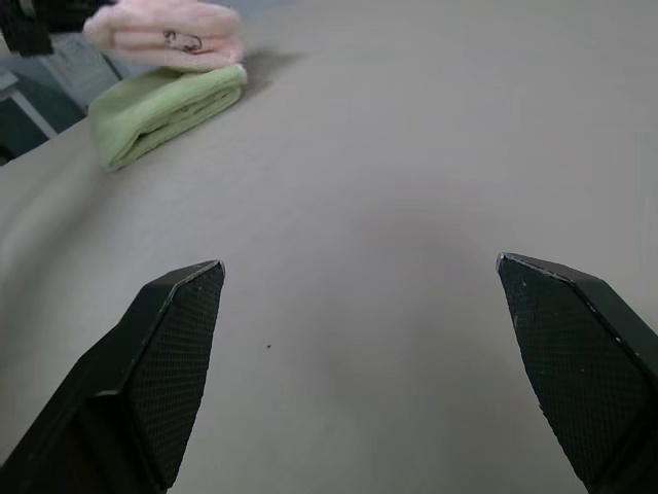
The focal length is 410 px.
Prompt: Checking: how far is the towels located at (166, 35) from my camera right now?
Response: The towels located at (166, 35) sits about 15.9 inches away.

Prompt: how far apart the towels located at (166, 35) and pixel (205, 118)
Response: My estimate is 3.5 inches.

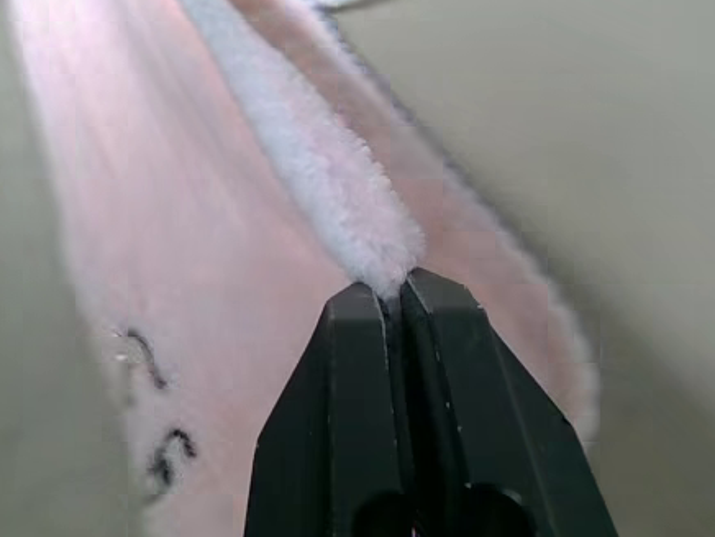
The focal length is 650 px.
Prompt: Checking: how far is pixel (141, 358) from my camera right now?
Response: Pixel (141, 358) sits about 6.8 inches away.

Prompt: how far apart pixel (294, 486) and pixel (64, 28)
Response: My estimate is 10.3 inches.

